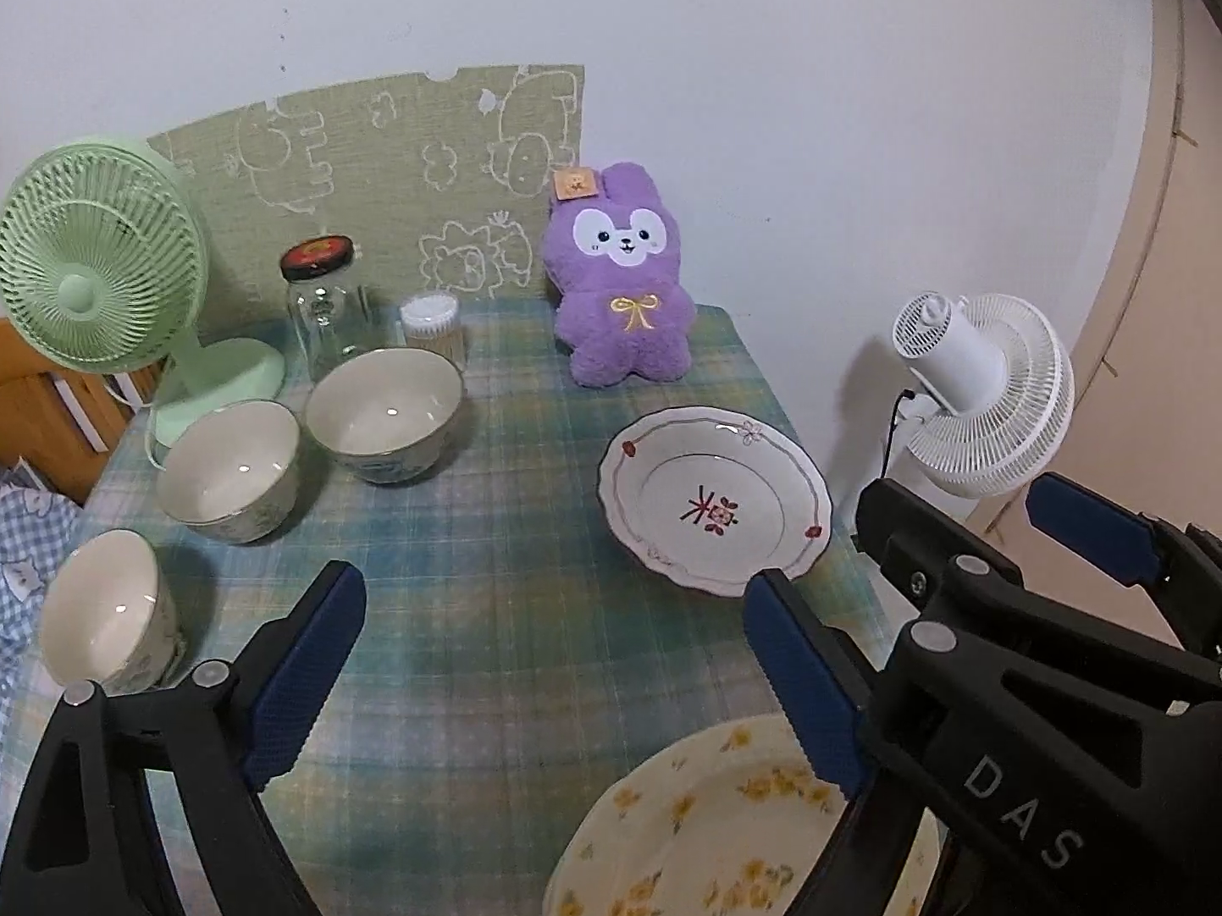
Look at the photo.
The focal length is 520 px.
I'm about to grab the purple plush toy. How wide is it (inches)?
roughly 4.7 inches
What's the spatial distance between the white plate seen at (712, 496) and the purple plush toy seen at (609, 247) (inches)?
Around 9.4 inches, point to point.
